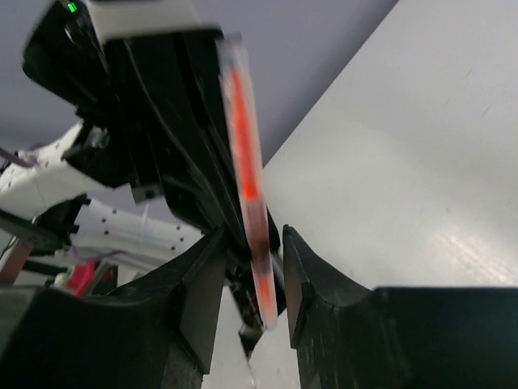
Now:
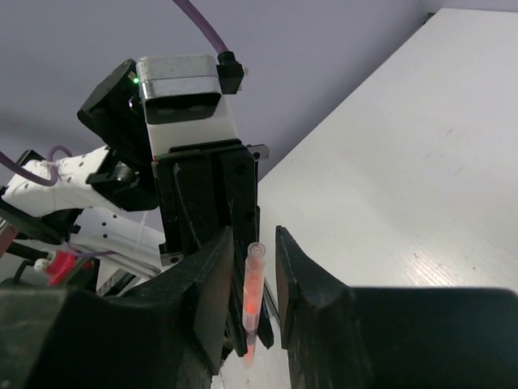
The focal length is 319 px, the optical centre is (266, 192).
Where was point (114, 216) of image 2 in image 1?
[114, 212]
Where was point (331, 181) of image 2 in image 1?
[343, 148]
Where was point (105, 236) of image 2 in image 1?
[106, 232]
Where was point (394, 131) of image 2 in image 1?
[405, 84]
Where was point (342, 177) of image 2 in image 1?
[355, 142]
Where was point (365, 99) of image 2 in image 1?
[369, 58]
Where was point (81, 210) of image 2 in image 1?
[76, 207]
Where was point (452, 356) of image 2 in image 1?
on the gripper
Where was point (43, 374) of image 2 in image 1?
on the gripper
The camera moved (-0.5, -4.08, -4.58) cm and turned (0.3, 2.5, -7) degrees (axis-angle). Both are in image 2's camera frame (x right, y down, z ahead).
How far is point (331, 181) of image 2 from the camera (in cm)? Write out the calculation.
Same point in image 1: (343, 148)
Lens distortion: small
Corrected for the turn = (343, 148) rotated by (-0.3, -2.5, 7) degrees = (333, 159)
Disparity in y = 159 − 181 = -22 px
Pixels from centre = 159 − 192 = -33 px
Depth = (focal length × move down − pixels from centre × move ahead) ÷ disparity = (319 × (-4.08) − (-33) × (-4.58)) ÷ (-22) = (-1301.52 − 151.14) ÷ (-22) = -1452.66 ÷ (-22) = 66.0 cm
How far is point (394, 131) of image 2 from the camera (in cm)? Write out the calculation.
Same point in image 1: (405, 84)
Lens distortion: small
Corrected for the turn = (405, 84) rotated by (-0.3, -2.5, 7) degrees = (400, 104)
Disparity in y = 104 − 131 = -27 px
Pixels from centre = 104 − 192 = -88 px
Depth = (focal length × move down − pixels from centre × move ahead) ÷ disparity = (319 × (-4.08) − (-88) × (-4.58)) ÷ (-27) = (-1301.52 − 403.04) ÷ (-27) = -1704.56 ÷ (-27) = 63.1 cm
